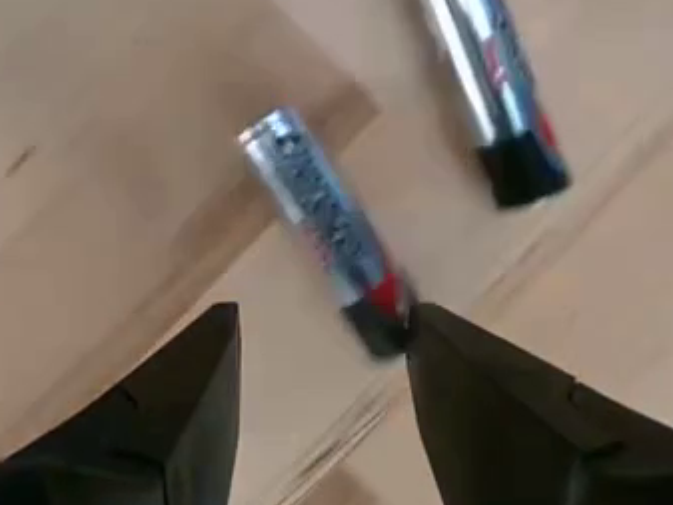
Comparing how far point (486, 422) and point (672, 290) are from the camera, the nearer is point (486, 422).
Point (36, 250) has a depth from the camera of 12.7 cm.
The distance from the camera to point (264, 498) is 13.7 cm.
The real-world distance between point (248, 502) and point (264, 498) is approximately 0.3 cm.
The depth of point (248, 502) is 13.7 cm.
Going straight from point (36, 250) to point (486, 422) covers 9.4 cm.
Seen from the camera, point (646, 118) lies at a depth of 13.3 cm.
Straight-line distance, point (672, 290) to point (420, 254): 5.1 cm.
